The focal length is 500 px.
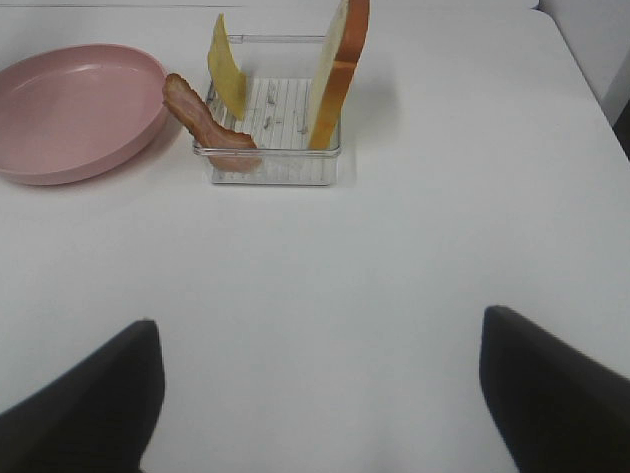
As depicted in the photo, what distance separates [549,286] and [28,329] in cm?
40.7

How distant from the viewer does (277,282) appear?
1.344 feet

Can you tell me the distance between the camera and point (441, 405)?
347 mm

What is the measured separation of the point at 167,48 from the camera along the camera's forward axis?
61.8 centimetres

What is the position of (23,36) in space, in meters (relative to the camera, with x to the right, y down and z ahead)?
(-0.374, -0.257, 0.638)

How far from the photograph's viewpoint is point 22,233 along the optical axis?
0.446m

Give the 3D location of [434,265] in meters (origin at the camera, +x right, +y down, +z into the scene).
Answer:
(0.099, 0.024, 0.417)

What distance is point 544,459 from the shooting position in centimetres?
9.5

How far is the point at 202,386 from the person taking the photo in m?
0.359

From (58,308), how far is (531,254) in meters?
0.386

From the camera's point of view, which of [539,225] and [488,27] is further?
[488,27]

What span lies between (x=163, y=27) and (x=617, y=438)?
0.693 metres

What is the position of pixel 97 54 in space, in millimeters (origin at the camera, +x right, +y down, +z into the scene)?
(-251, -210, 574)

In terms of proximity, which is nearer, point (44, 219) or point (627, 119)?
point (44, 219)

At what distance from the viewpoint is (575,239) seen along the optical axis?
43.1 centimetres

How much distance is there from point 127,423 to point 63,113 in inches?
20.56

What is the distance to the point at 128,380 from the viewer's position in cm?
10.1

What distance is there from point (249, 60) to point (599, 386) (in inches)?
21.57

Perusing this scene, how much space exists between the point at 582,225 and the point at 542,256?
0.179 feet

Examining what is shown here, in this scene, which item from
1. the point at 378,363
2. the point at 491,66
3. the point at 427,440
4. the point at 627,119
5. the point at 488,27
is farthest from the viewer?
the point at 488,27

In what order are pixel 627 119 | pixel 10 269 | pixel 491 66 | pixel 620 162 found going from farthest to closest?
pixel 491 66 → pixel 627 119 → pixel 620 162 → pixel 10 269

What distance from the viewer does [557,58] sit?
0.590 meters

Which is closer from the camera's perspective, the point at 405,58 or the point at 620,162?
the point at 620,162
